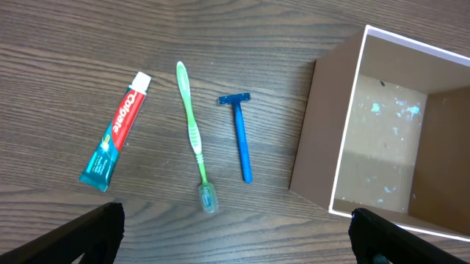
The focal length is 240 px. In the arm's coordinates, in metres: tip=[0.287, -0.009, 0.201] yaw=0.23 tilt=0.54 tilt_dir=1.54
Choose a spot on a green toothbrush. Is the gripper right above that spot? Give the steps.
Green toothbrush: pixel (208, 195)
Spot straight below the gripper: (208, 168)
Error right in the picture ≈ -0.002 m
Error up in the picture ≈ -0.029 m
Picture right, in the arm's axes = (cos(yaw), sin(yaw)) = (cos(0.23), sin(0.23)) = (0.974, 0.228)
Picture up, in the arm's axes = (-sin(yaw), cos(yaw)) = (-0.228, 0.974)
Move = error right × picture right + error up × picture up = -0.002 × (0.974, 0.228) + (-0.029) × (-0.228, 0.974) = (0.005, -0.029) m
New position = tip + move = (0.287, -0.009) + (0.005, -0.029) = (0.292, -0.038) m
Distance to move = √(0.005² + (-0.029)²) = 0.029 m
Lined up (within 0.02 m)? 0.029 ≥ 0.02, so no
